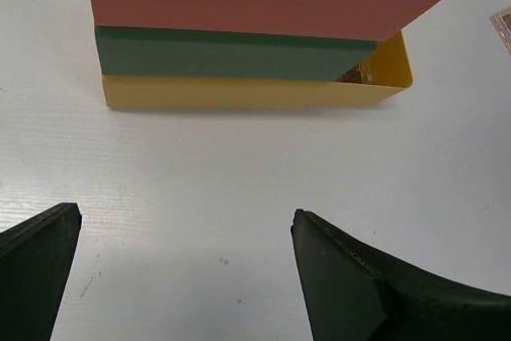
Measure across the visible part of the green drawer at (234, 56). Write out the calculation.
Actual size ≈ 19.3 cm
Endpoints: (98, 50), (357, 62)
Size in the image = √((357 − 98)² + (62 − 50)²) = 259 px
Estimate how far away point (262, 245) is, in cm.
39.0
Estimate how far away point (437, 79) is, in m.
0.461
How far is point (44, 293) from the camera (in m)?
0.119
